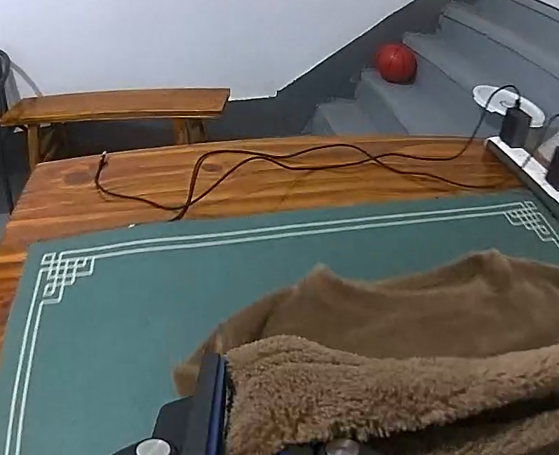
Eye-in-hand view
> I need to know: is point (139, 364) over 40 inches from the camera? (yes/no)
No.
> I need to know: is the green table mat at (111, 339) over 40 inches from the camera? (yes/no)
No.
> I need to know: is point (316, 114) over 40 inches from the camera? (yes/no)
Yes.
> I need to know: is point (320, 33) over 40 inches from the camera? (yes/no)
Yes.
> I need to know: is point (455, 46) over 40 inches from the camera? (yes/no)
Yes.
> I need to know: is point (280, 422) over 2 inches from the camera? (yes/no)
Yes.
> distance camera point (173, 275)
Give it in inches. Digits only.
18.9
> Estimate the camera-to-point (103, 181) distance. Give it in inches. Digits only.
24.6
